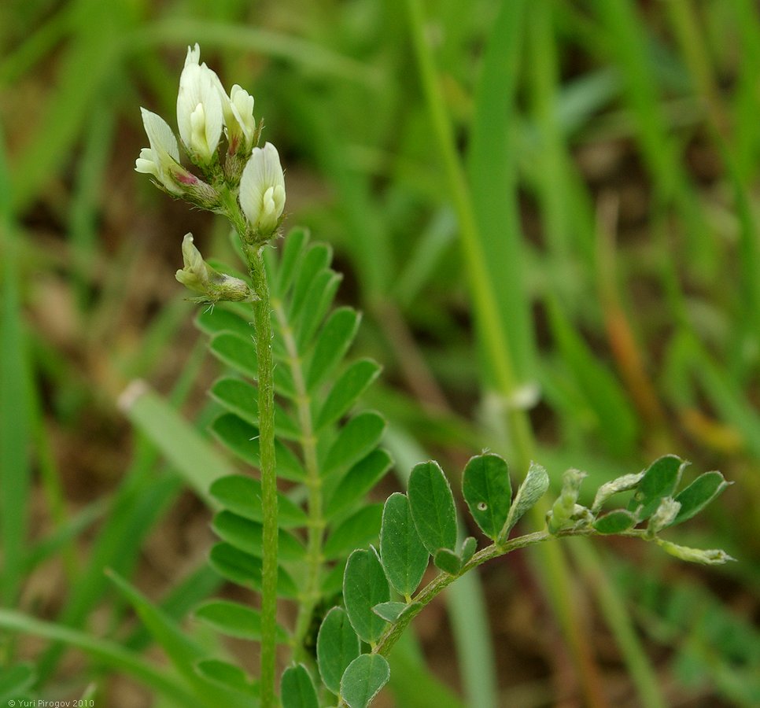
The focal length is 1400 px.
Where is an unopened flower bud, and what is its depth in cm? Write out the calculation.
Location: (199, 108)
Opposite edges: (196, 44), (204, 165)
Size in the image = √((204 - 196)² + (165 - 44)²) = 121 px
Real size ≈ 1.3 cm
Distance from the camera = focal length × real size / size in the image = 1400 × 1.3 / 121 = 15.0 cm
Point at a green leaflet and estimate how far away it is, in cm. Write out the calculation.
Location: (401, 546)
Opposite edges: (394, 493), (408, 596)
Size in the image = √((408 - 394)² + (596 - 493)²) = 104 px
Real size ≈ 1.2 cm
Distance from the camera = focal length × real size / size in the image = 1400 × 1.2 / 104 = 16.2 cm
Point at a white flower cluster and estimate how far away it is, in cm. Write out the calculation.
Location: (204, 149)
Opposite edges: (180, 75), (274, 230)
Size in the image = √((274 - 180)² + (230 - 75)²) = 181 px
Real size ≈ 2.0 cm
Distance from the camera = focal length × real size / size in the image = 1400 × 2.0 / 181 = 15.5 cm
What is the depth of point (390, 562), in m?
0.167
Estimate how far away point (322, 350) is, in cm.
20.4
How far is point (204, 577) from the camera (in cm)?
24.0
